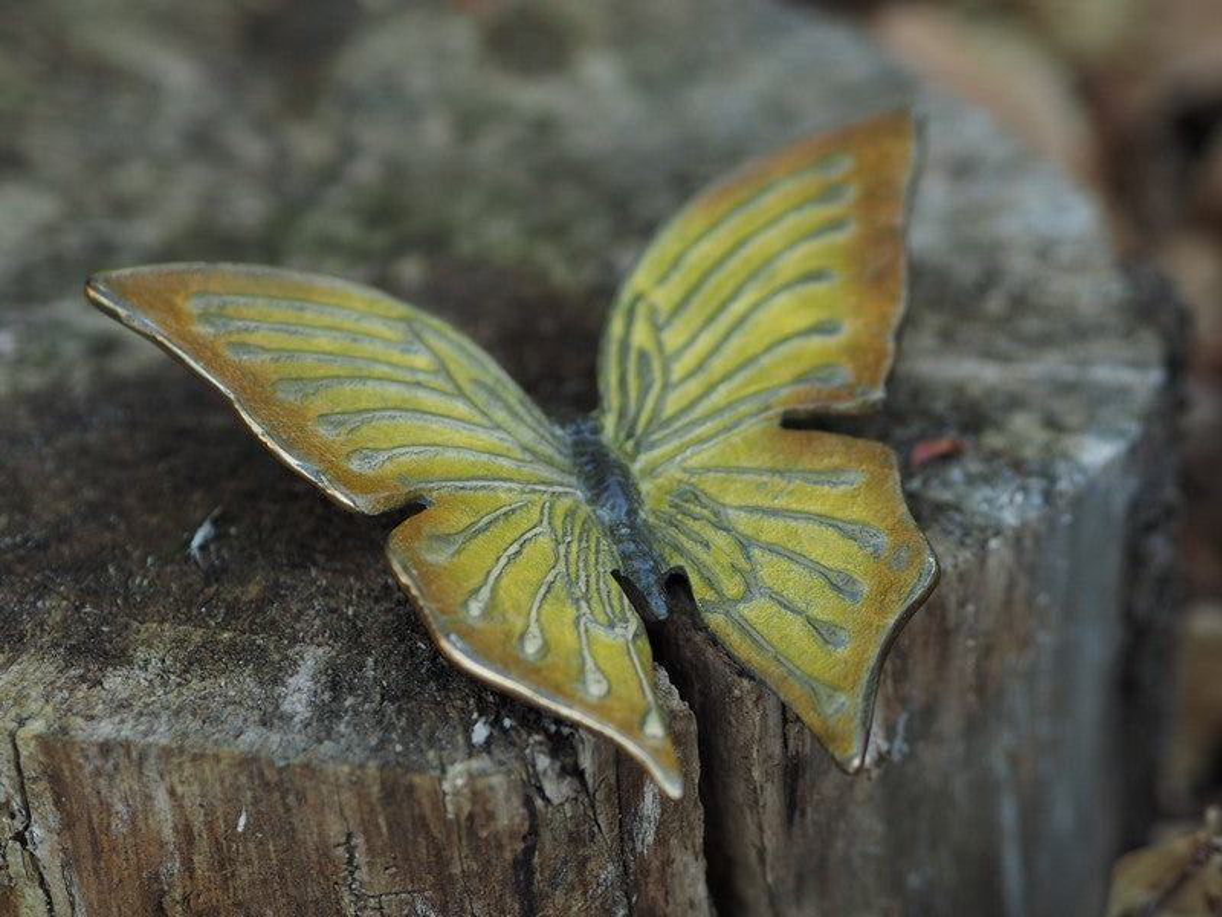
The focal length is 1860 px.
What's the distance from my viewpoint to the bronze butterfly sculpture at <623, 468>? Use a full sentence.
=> The camera is separated from the bronze butterfly sculpture at <623, 468> by 21.9 cm.
